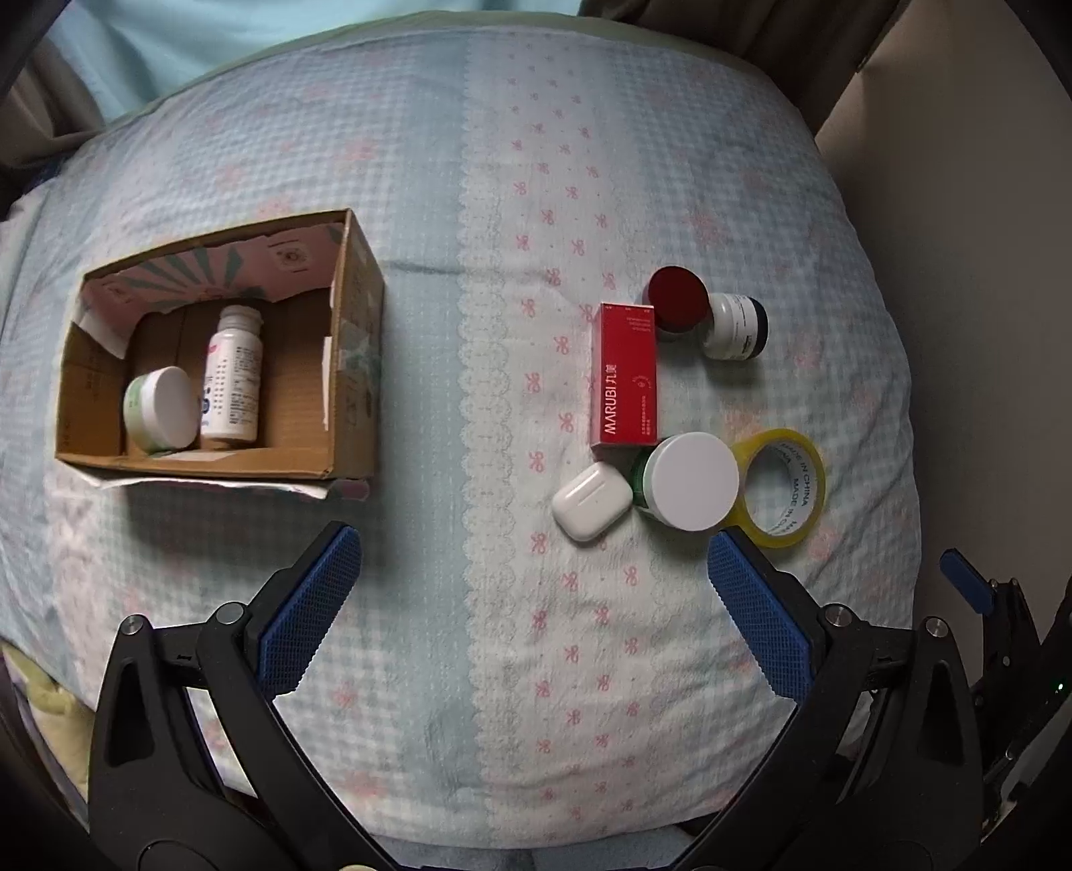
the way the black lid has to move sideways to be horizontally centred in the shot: left.
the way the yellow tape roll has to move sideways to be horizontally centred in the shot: left.
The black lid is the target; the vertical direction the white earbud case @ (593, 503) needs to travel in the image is up.
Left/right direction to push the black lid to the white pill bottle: left.
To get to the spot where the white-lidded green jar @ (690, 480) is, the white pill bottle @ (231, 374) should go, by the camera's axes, 35 centimetres to the right, 8 centimetres down and 1 centimetre forward.
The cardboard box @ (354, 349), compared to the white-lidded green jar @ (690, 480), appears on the left side in the image.
